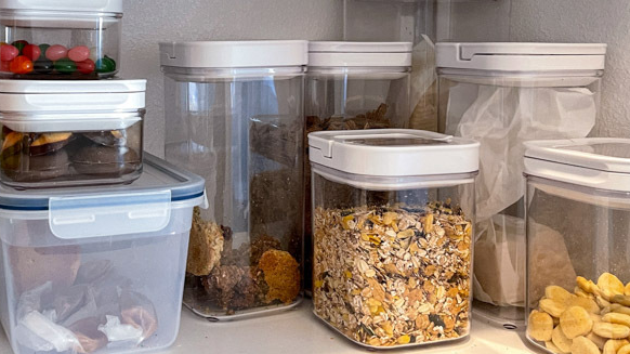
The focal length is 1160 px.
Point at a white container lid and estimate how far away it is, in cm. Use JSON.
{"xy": [521, 56], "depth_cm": 75.5}
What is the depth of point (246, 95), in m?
0.767
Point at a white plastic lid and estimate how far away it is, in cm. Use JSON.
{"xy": [394, 152], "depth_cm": 70.7}
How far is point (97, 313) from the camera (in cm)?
71.0
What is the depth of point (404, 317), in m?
0.721
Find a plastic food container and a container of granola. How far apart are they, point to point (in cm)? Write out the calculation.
Plastic food container: pixel (501, 130), depth: about 77.8 cm
Container of granola: pixel (239, 169), depth: about 77.4 cm
Offset in the image plane: about 17.8 cm
Depth offset = 77.8 - 77.4 = 0.4 cm
Total distance = sqrt(offset in the image plane^2 + depth offset^2) = sqrt(17.8^2 + 0.4^2) = 17.8 cm
